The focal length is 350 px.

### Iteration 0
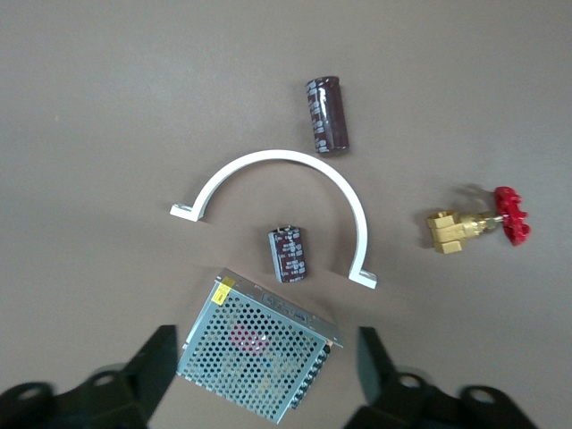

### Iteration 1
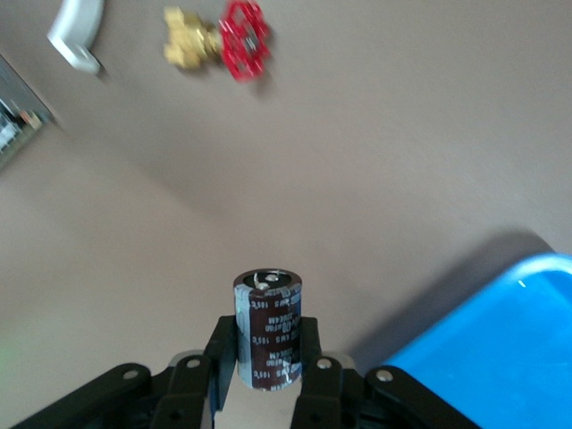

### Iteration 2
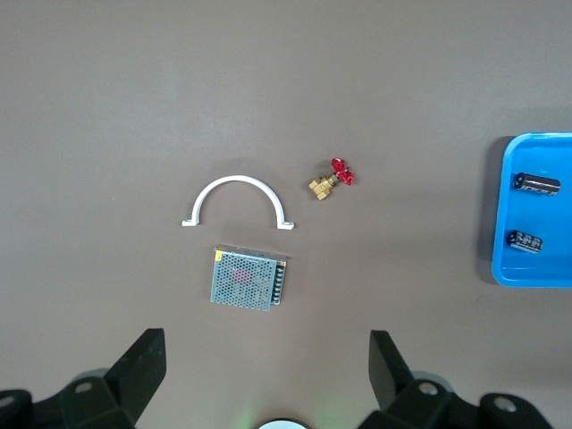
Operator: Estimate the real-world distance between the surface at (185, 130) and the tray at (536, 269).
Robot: Straight-line distance, the surface at (185, 130) to the tray at (536, 269): 67.7 cm.
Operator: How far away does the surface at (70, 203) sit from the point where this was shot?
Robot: Judging by eye, the surface at (70, 203) is 64.8 cm from the camera.
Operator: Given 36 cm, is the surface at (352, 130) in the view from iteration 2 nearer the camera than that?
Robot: no
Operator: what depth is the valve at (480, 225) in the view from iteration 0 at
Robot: Relative to the camera, the valve at (480, 225) in the view from iteration 0 sits at a depth of 30.0 cm.
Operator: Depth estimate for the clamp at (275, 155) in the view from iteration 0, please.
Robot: The range from the camera to the clamp at (275, 155) in the view from iteration 0 is 30.4 cm.
